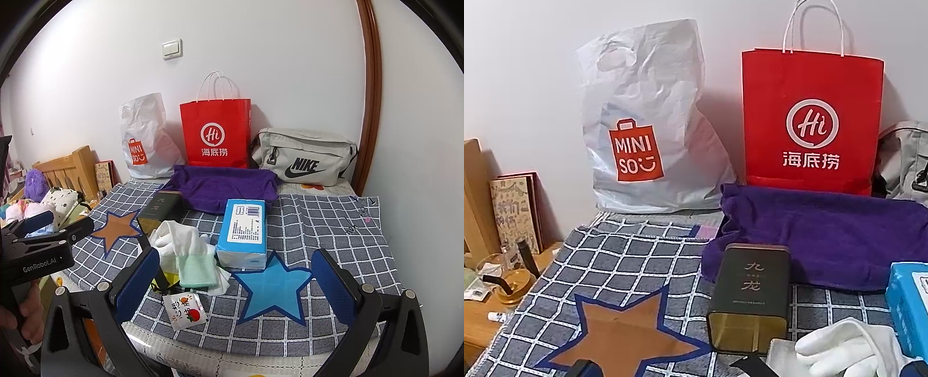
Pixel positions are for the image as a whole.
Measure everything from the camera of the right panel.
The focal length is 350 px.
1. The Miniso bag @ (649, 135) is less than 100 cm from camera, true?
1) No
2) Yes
2
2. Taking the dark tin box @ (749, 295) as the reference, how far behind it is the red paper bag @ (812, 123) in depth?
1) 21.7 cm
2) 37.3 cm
1
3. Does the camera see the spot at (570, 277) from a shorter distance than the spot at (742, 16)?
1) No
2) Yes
2
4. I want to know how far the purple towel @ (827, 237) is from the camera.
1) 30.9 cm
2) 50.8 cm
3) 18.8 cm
2
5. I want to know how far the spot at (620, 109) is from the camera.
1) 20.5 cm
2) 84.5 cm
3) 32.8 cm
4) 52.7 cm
4
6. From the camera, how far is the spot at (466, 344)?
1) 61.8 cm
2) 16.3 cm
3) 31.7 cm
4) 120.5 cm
1
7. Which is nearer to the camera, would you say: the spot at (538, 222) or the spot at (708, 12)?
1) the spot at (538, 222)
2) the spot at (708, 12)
2
